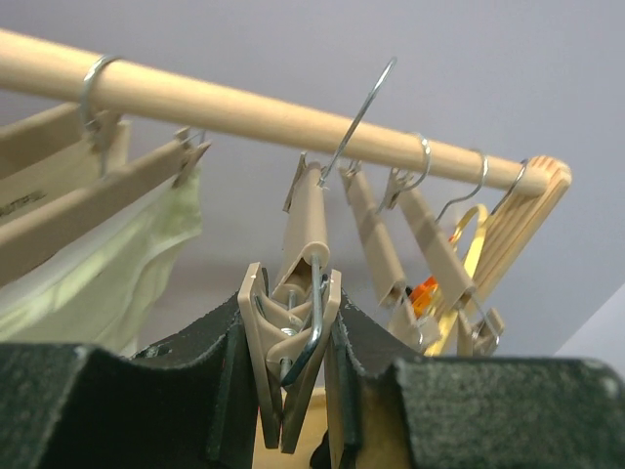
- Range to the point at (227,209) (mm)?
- Looks like 506 mm.
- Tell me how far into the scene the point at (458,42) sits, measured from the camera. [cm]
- Close to 45.2 cm.
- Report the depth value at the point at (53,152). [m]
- Maybe 0.279 m.
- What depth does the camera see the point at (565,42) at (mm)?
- About 483 mm from the camera.
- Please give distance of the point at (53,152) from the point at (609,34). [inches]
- It comes to 25.5 in.
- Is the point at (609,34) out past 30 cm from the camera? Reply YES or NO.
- YES
